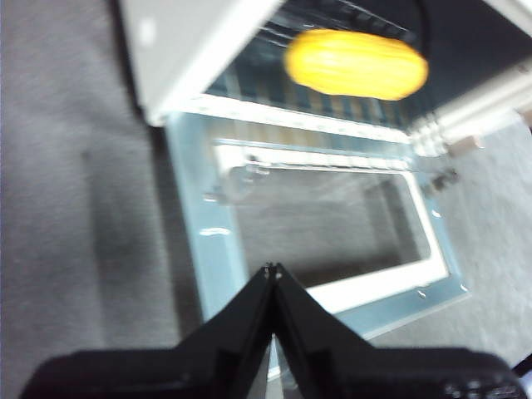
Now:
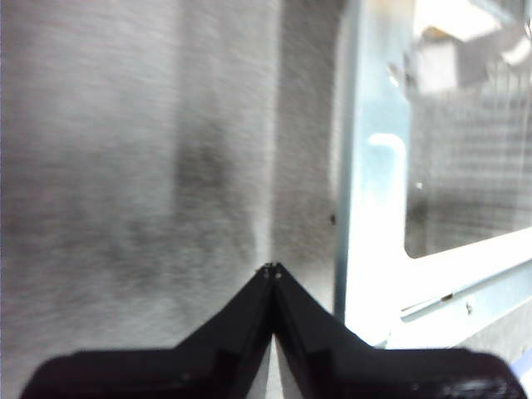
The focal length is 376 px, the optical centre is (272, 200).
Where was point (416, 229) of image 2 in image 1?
hidden
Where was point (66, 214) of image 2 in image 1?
[34, 311]
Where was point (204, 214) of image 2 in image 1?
[124, 300]
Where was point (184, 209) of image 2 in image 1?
[109, 299]
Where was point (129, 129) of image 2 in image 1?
[68, 257]
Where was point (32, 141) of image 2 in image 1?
[12, 273]
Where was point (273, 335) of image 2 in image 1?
on the gripper
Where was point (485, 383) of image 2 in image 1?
on the gripper
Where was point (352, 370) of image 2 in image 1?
on the gripper
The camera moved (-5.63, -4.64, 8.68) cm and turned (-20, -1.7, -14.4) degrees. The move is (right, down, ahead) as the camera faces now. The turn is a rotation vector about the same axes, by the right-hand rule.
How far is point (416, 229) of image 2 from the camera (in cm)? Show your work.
In image 1: hidden, so can't triangulate
Depth ≈ 21.8 cm
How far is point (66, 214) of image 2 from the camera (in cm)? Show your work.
In image 1: (34, 311)
Lens distortion: small
With the camera's turn undone = (34, 311) rotated by (20, 1.7, 14.4) degrees = (49, 118)
Shift in y = 118 − 214 = -96 px
Pixels from centre = 118 − 200 = -82 px
Depth = (focal length × move down − pixels from centre × move ahead) ÷ shift = (376 × (-4.64) − (-82) × 8.68) ÷ (-96) = (-1744.64 − (-711.76)) ÷ (-96) = -1032.88 ÷ (-96) = 10.8 cm
